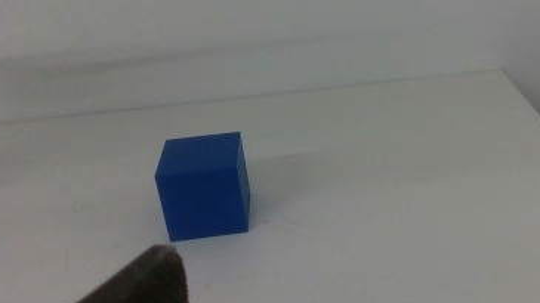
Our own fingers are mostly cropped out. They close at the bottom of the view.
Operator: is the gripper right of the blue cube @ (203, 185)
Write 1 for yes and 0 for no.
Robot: 1
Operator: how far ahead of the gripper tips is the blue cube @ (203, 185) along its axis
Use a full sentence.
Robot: Looking down the gripper's axis, the fingertips are behind the blue cube @ (203, 185) by 288mm.
